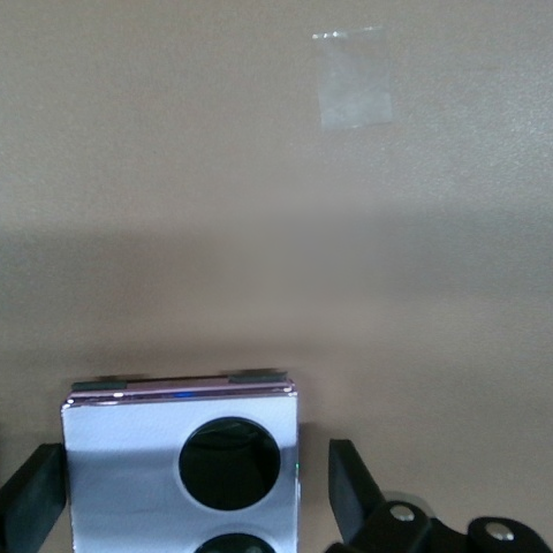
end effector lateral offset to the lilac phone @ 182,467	Left by 4 millimetres.
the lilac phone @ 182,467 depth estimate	143 millimetres.
